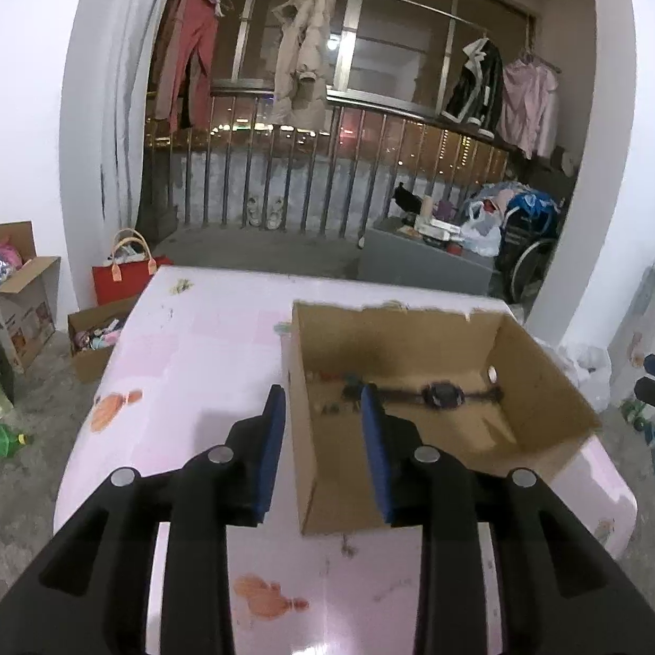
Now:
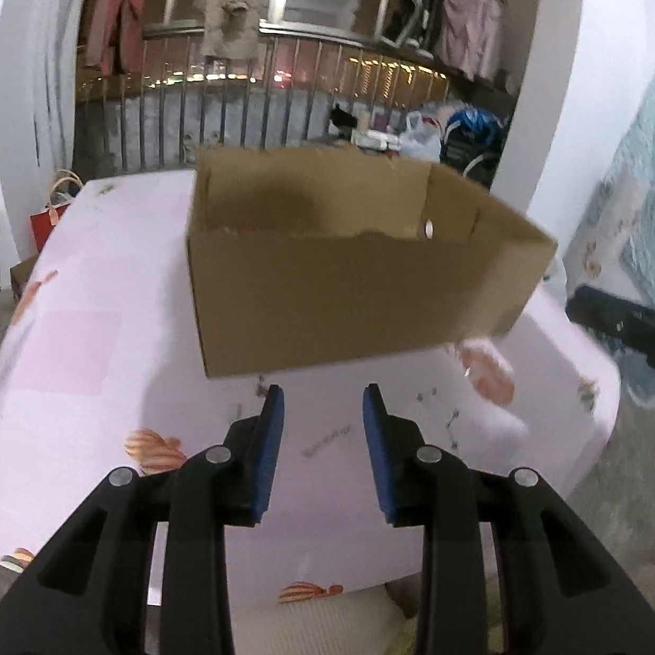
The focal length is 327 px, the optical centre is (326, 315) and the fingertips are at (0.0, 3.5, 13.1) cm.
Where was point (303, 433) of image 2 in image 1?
[376, 583]
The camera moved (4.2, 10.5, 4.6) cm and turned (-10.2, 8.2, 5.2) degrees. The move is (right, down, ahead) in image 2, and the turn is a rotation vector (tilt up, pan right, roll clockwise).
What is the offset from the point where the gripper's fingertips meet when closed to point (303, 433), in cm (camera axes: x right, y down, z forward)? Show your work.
Match in image 1: (376, 583)
Lens distortion: too large to triangulate
Depth ≈ 19.8 cm
Right of the camera ≈ -1.4 cm
Down from the camera ≈ 7.5 cm
From the fingertips = (right, down, depth) − fingertips = (-1.4, 7.5, 19.8) − (0.0, 3.5, 13.1) = (-1.4, 4.0, 6.7) cm
Between the fingers? no
